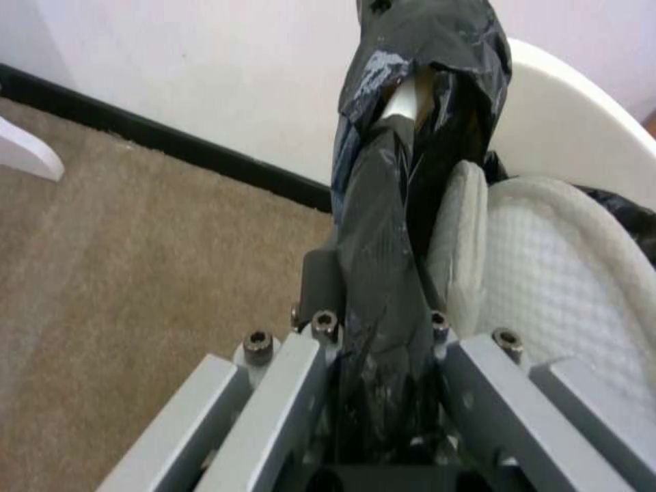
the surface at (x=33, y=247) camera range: 50 cm
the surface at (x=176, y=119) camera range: 62 cm
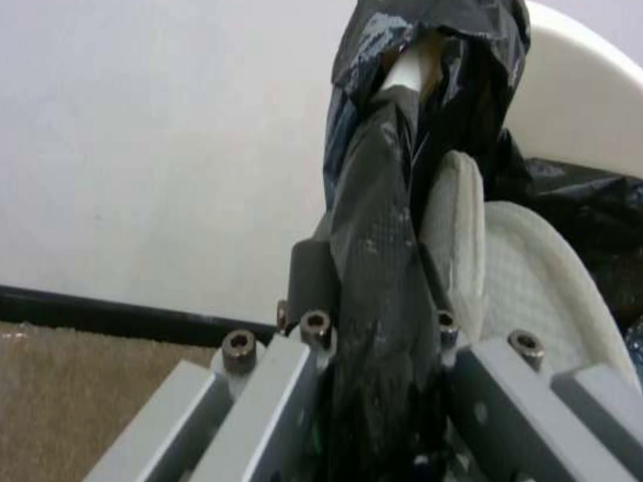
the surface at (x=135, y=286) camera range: 52 cm
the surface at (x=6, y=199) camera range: 40 cm
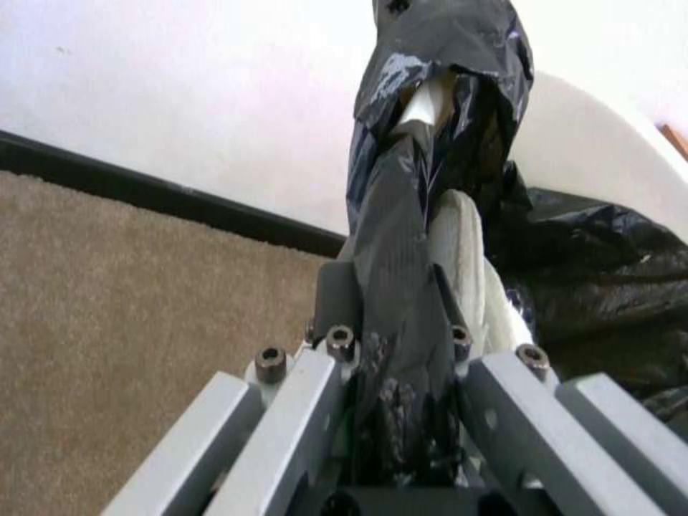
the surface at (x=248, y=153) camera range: 49 cm
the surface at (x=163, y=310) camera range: 49 cm
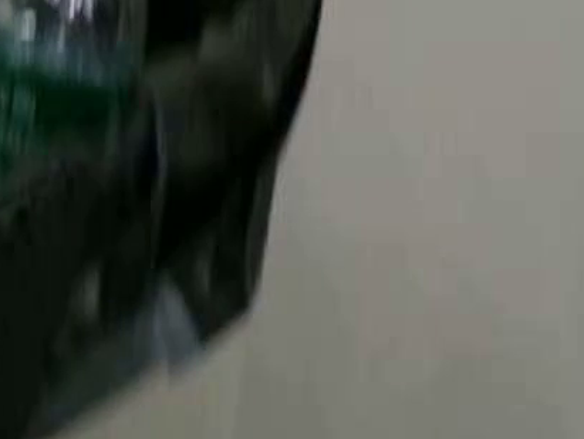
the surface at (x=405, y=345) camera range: 54 cm
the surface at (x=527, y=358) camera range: 49 cm
